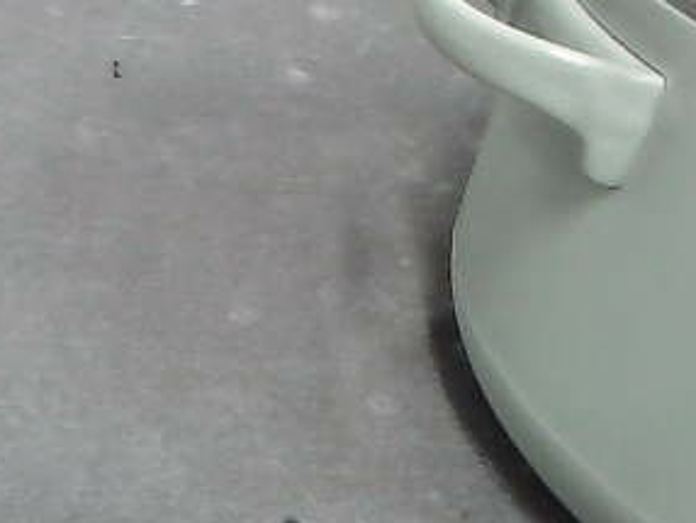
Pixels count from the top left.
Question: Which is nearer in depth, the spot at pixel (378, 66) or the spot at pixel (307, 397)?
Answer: Should be the spot at pixel (307, 397).

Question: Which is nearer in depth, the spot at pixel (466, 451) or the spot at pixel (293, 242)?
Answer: Should be the spot at pixel (466, 451).

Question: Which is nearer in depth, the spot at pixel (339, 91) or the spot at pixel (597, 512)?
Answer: Should be the spot at pixel (597, 512).

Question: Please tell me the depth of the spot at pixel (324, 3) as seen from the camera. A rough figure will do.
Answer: It's roughly 55 centimeters from the lens.

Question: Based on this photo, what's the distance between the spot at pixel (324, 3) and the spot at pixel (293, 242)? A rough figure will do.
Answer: About 22 centimeters apart.

